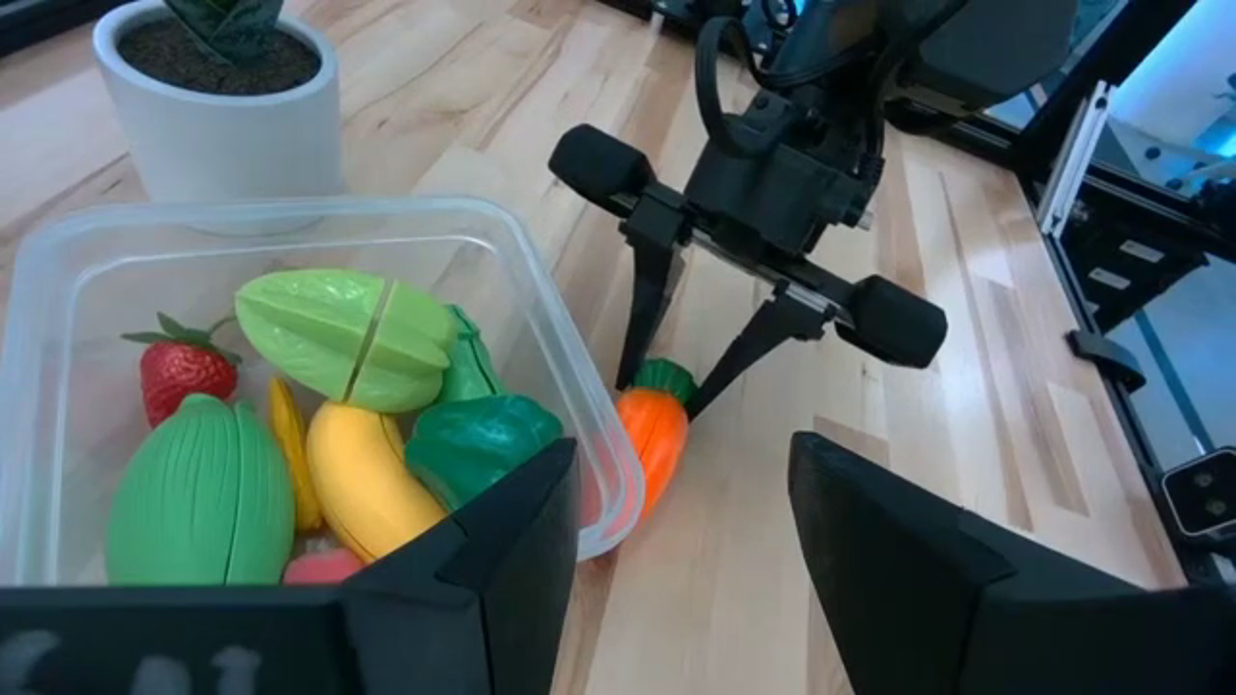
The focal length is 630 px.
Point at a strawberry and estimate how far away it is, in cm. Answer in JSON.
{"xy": [186, 367], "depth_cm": 22.5}
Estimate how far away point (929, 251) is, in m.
0.503
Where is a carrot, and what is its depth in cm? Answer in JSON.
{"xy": [653, 398], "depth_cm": 27.6}
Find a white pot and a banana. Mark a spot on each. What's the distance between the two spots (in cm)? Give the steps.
White pot: pixel (221, 147), depth: about 27.4 cm
Banana: pixel (379, 508), depth: about 21.1 cm
Difference in the image plane: about 17.2 cm
Depth difference = 27.4 - 21.1 = 6.3 cm
Total distance = sqrt(difference in the image plane^2 + depth difference^2) = sqrt(17.2^2 + 6.3^2) = 18.3 cm
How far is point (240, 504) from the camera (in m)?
0.188
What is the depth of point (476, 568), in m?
0.062
